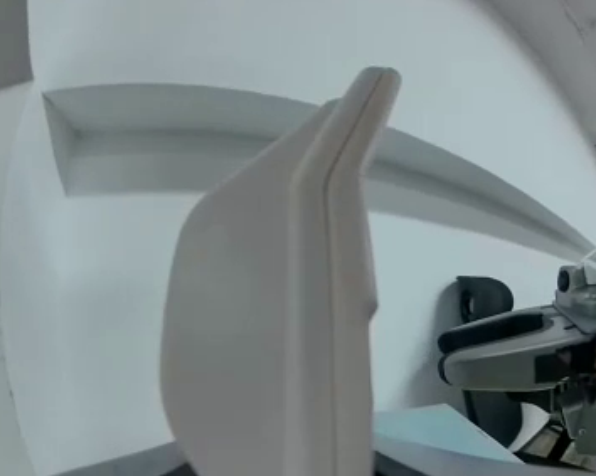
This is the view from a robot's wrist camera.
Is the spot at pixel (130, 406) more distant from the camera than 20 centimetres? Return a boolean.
true
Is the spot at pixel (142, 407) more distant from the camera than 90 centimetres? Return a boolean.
false
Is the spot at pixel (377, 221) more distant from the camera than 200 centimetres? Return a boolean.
false
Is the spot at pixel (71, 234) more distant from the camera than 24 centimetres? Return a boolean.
true
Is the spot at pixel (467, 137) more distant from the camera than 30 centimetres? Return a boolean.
true
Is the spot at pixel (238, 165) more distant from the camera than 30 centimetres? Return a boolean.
true
